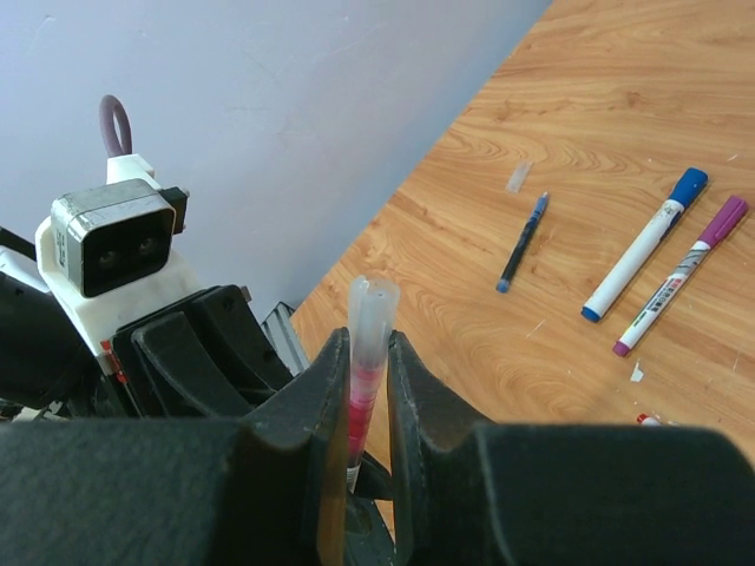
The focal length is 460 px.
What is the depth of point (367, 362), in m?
0.142
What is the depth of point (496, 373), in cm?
40.0
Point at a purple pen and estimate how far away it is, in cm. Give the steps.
Pixel: (733, 211)
Edge pixels: (618, 354), (742, 199)
Span in the image = sqrt((742 - 618)^2 + (354 - 199)^2) = 198 px
Actual span ≈ 13.9 cm
Distance from the camera = focal length * actual span / span in the image = 460 * 13.9 / 198 = 32.3 cm
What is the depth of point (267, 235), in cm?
74.0
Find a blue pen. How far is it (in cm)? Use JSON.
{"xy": [527, 232], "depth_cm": 45.7}
